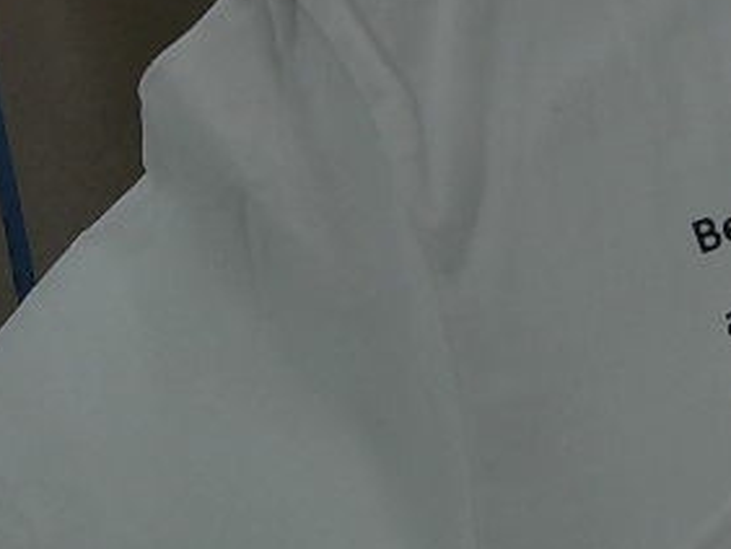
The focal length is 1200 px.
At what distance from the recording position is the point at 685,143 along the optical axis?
0.317 meters

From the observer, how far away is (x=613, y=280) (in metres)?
0.324

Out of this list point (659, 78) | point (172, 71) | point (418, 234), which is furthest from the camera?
point (172, 71)

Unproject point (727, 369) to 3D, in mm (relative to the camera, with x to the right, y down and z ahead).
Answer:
(92, 24, 305)

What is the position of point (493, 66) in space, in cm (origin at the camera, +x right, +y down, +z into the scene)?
(3.7, -6.1, 34.7)

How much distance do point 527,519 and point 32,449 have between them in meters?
0.194

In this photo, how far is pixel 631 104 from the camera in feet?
1.067

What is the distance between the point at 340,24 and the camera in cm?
37.6

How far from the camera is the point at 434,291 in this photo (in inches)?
13.89

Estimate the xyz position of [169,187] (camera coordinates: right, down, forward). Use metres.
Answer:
(-0.067, -0.030, 0.408)

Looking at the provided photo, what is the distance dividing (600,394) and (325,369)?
3.53 inches

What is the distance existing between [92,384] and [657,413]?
7.96 inches

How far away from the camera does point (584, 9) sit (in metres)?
0.334

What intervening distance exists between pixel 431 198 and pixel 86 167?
5.56 inches

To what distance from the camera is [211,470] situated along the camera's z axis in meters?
0.391

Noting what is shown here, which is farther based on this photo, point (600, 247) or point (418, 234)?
point (418, 234)

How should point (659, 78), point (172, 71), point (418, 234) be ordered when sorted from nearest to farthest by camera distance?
point (659, 78), point (418, 234), point (172, 71)

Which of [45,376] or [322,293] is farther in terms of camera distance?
[45,376]

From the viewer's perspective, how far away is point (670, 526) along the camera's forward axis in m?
0.308

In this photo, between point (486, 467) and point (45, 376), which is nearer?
point (486, 467)

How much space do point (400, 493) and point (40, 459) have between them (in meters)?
0.148

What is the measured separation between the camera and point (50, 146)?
43.9 centimetres

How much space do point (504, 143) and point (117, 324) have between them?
6.10 inches
